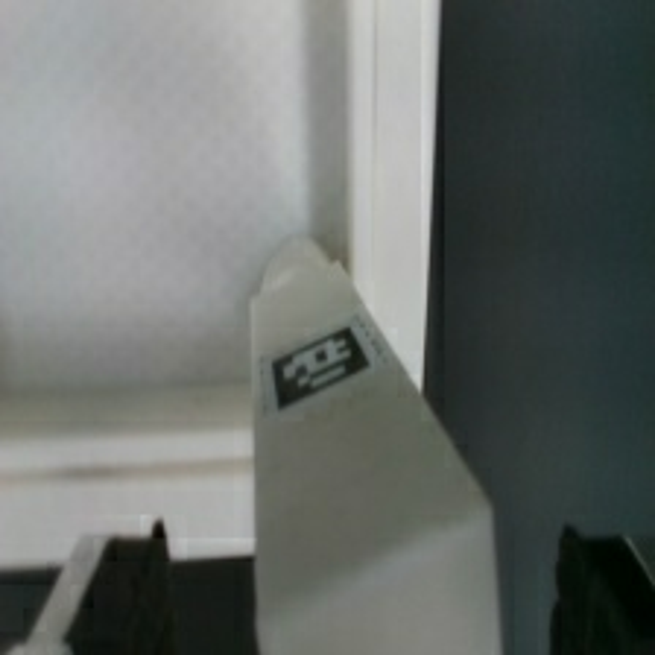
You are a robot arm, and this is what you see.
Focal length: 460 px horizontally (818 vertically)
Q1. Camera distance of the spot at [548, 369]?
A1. around 21.2 cm

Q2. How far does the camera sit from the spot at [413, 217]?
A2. around 16.4 cm

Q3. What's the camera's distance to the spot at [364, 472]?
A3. around 8.0 cm

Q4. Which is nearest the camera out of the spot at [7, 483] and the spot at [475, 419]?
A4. the spot at [7, 483]

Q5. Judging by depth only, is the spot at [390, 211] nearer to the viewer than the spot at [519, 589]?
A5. yes

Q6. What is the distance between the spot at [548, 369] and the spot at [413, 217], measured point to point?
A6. around 9.1 cm

